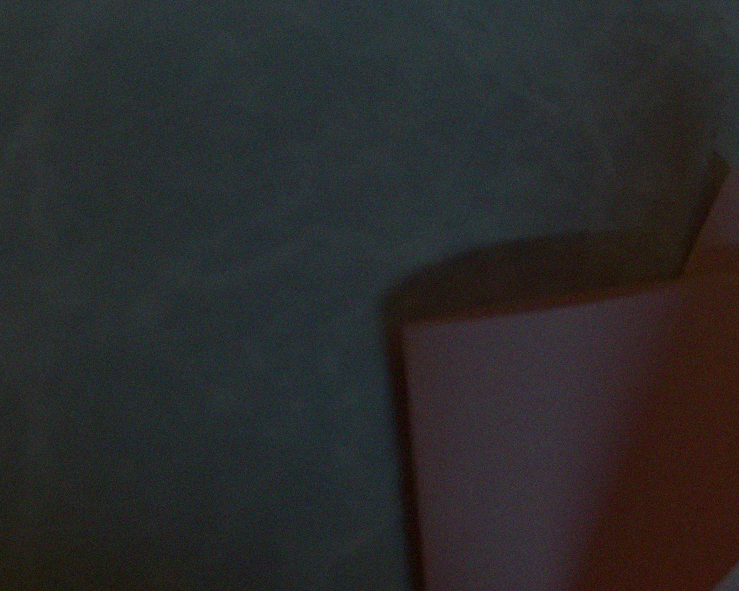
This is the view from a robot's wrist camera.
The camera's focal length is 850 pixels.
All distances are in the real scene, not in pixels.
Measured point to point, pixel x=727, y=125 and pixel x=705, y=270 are 2.4 cm apart.
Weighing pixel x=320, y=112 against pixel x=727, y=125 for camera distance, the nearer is pixel x=320, y=112.
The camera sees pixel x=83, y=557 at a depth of 5.8 cm.
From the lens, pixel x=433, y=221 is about 7.8 cm away.
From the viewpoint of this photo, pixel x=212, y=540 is 6.5 cm away.
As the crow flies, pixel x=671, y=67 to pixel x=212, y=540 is 8.0 cm.
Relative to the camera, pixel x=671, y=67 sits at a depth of 10.1 cm.
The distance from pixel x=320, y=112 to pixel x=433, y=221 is 1.5 cm.
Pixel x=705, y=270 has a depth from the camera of 10.1 cm.
